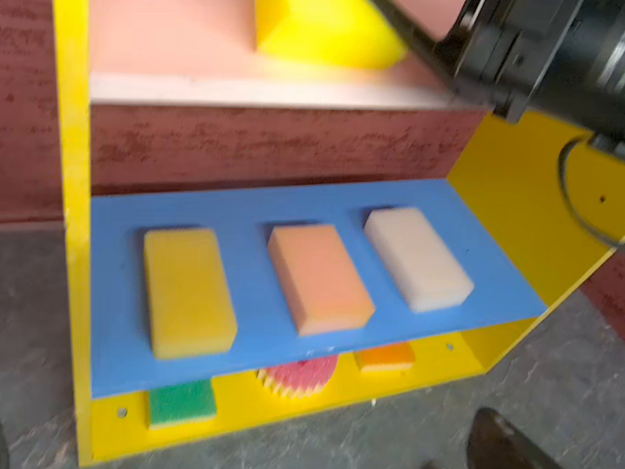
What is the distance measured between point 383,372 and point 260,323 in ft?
0.76

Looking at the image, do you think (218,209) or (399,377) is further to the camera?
(399,377)

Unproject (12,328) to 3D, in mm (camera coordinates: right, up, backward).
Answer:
(-343, -101, -496)

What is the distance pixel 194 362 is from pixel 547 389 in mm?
515

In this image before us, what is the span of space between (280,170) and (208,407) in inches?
13.51

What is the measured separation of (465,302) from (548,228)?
0.403 feet

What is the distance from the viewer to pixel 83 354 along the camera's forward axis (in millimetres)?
308

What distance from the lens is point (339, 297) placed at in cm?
45.4

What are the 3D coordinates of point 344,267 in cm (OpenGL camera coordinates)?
(2.8, -2.8, -47.9)

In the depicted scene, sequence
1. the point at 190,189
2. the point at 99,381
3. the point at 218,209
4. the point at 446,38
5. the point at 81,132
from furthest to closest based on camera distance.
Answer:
the point at 190,189 > the point at 218,209 > the point at 99,381 > the point at 446,38 > the point at 81,132

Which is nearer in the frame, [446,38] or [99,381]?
[446,38]

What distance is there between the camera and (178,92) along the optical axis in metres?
0.19

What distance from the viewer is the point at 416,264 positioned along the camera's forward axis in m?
0.52

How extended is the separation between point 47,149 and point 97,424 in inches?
12.15

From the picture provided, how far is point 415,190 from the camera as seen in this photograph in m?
0.65

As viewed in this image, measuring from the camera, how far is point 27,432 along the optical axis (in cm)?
44.4

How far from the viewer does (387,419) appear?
0.59m

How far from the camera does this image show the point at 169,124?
0.57 meters

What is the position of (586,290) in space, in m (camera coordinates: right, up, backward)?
(0.471, -0.083, -0.925)

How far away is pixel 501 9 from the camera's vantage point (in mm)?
196

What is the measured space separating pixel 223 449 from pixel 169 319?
0.616ft

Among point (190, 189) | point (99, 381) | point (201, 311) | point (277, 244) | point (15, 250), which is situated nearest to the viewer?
point (99, 381)

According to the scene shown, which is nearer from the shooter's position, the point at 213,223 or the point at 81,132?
the point at 81,132
